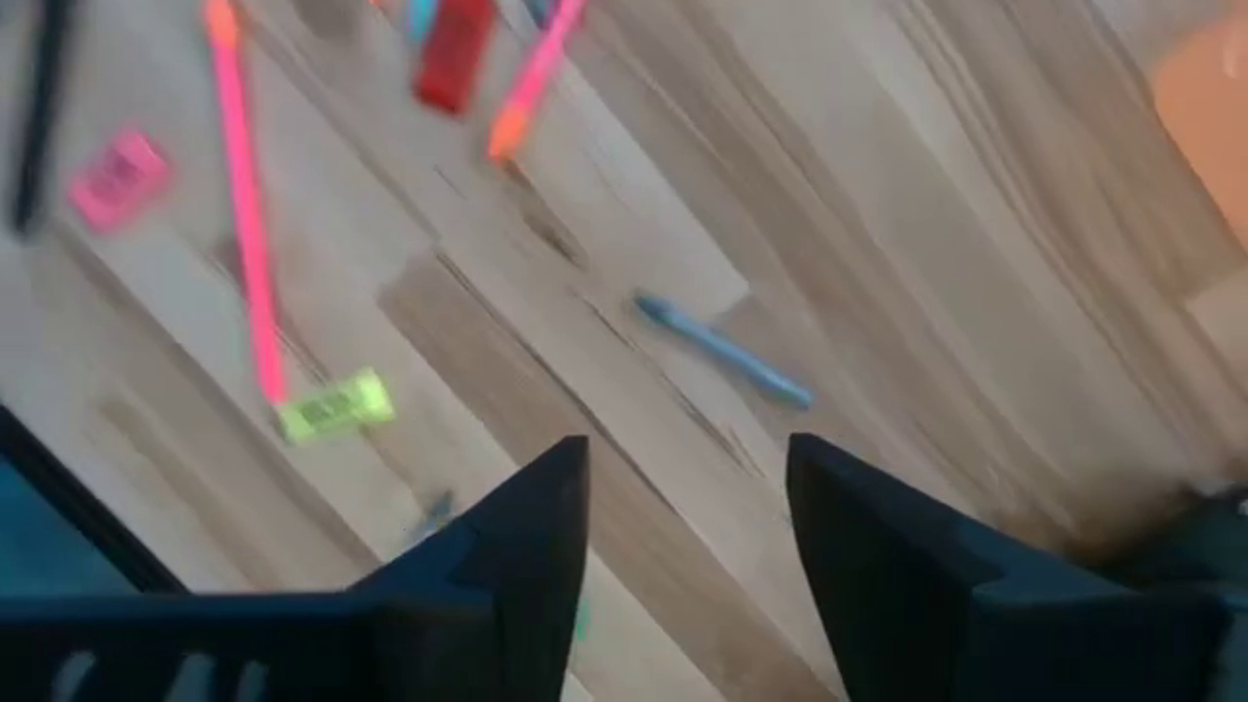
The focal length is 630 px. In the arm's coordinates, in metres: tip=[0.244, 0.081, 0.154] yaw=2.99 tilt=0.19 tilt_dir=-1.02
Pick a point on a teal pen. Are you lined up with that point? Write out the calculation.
Teal pen: pixel (660, 311)
Going straight down, the gripper lands at: (710, 314)
Gap right in the picture ≈ -0.022 m
Gap up in the picture ≈ 0.002 m
Picture right, in the arm's axes = (cos(yaw), sin(yaw)) = (cos(2.99), sin(2.99)) = (-0.989, 0.151)
Picture up, in the arm's axes = (-sin(yaw), cos(yaw)) = (-0.151, -0.989)
Move = gap right × picture right + gap up × picture up = -0.022 × (-0.989, 0.151) + 0.002 × (-0.151, -0.989) = (0.021, -0.005) m
Target = tip + move = (0.244, 0.081) + (0.021, -0.005) = (0.265, 0.076) m
Length of the move = √(0.021² + (-0.005)²) = 0.022 m
Lined up (within 0.02 m)? 0.022 ≥ 0.02, so no
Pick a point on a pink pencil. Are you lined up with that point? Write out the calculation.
Pink pencil: pixel (227, 98)
Going straight down, the gripper lands at: (710, 314)
Gap right in the picture ≈ -0.205 m
Gap up in the picture ≈ 0.090 m
Picture right, in the arm's axes = (cos(yaw), sin(yaw)) = (cos(2.99), sin(2.99)) = (-0.989, 0.151)
Picture up, in the arm's axes = (-sin(yaw), cos(yaw)) = (-0.151, -0.989)
Move = gap right × picture right + gap up × picture up = -0.205 × (-0.989, 0.151) + 0.090 × (-0.151, -0.989) = (0.189, -0.120) m
Target = tip + move = (0.244, 0.081) + (0.189, -0.120) = (0.433, -0.039) m
Length of the move = √(0.189² + (-0.120)²) = 0.224 m
Lined up (within 0.02 m)? 0.224 ≥ 0.02, so no
